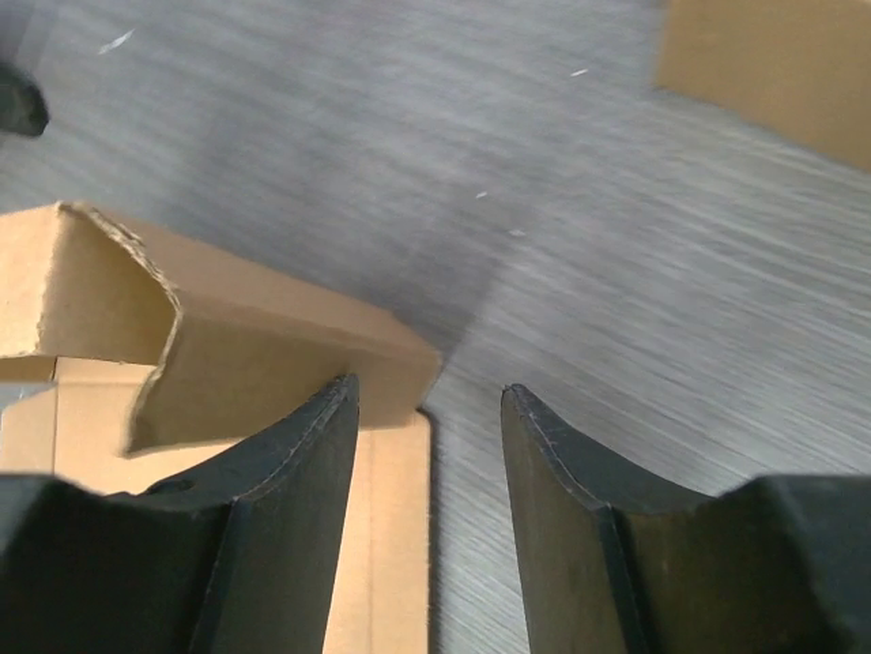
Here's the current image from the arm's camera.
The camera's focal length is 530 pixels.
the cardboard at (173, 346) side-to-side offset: 4.7 cm left
